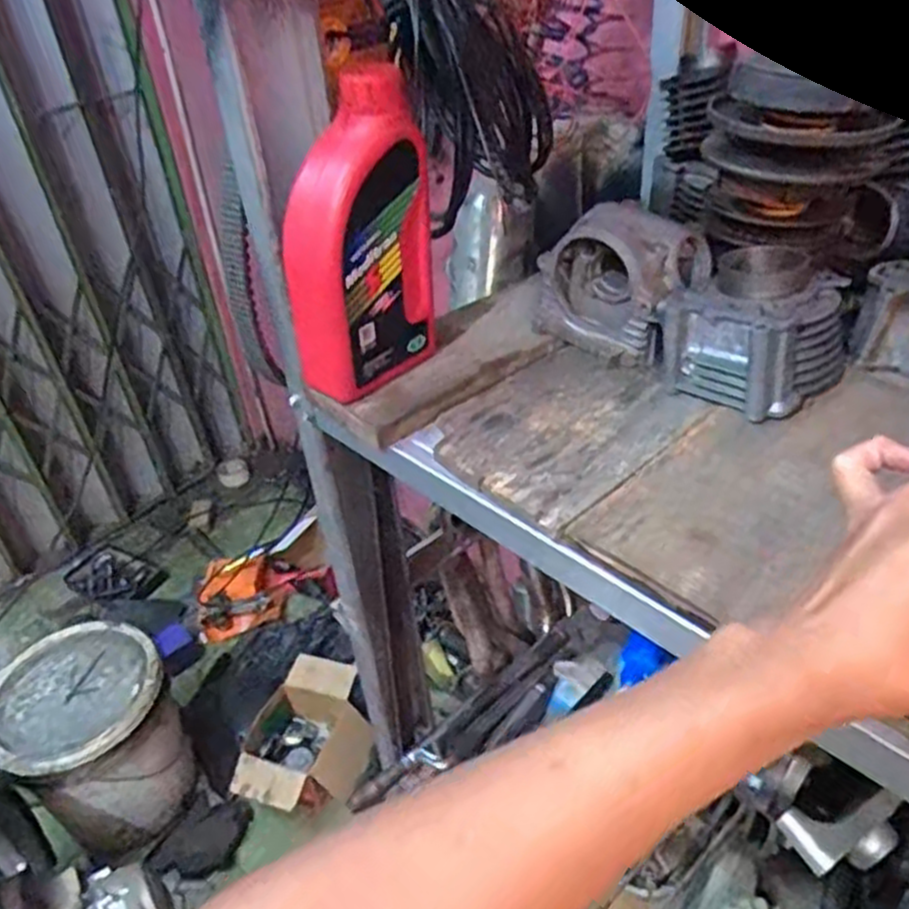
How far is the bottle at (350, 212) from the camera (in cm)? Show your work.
Edge pixels: (350, 66), (362, 397)
Physical size ≈ 24.6 cm
Size in pixels = √((362 - 350)² + (397 - 66)²) = 331 px
Focal length ≈ 760 px
Distance from the camera = focal length × physical size / size in pixels = 760 × 24.6 / 331 = 56.5 cm
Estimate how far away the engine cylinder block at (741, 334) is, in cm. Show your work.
Edge pixels: (662, 334), (843, 334)
Physical size ≈ 14.0 cm
Size in pixels = 843 - 662 = 181 px
Distance from the camera = focal length × physical size / size in pixels = 760 × 14.0 / 181 = 58.8 cm
